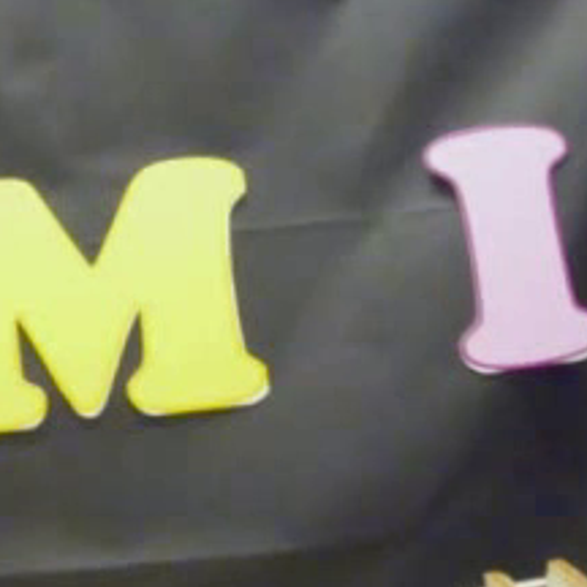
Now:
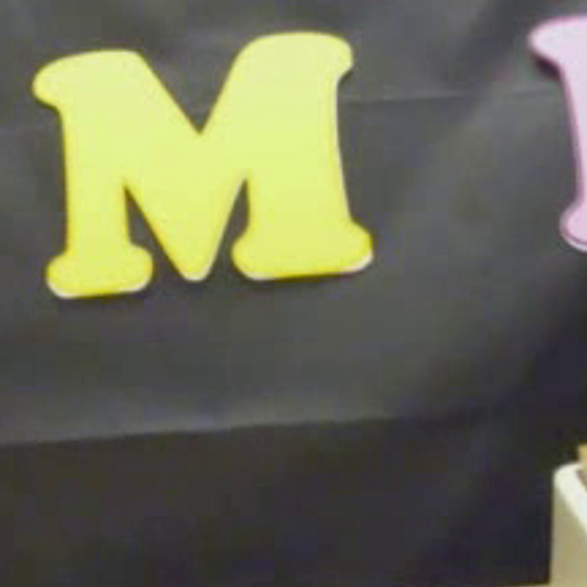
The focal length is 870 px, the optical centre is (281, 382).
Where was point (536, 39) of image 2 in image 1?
[431, 155]
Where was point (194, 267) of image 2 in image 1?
[89, 403]
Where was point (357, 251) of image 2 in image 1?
[253, 383]
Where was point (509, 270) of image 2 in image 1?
[410, 395]
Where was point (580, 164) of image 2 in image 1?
[477, 284]
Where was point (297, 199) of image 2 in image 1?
[191, 331]
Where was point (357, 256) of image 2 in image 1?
[253, 389]
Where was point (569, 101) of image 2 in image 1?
[465, 219]
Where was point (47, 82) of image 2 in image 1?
out of view
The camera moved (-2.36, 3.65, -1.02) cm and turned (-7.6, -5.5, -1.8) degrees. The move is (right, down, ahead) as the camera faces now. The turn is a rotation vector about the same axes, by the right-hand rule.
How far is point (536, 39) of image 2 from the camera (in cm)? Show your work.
Same point in image 1: (431, 155)
Lens distortion: too large to triangulate
Depth by eye ~ 88.8 cm
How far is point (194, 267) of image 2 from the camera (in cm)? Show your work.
Same point in image 1: (89, 403)
Lens distortion: too large to triangulate
Depth by eye ~ 92.9 cm
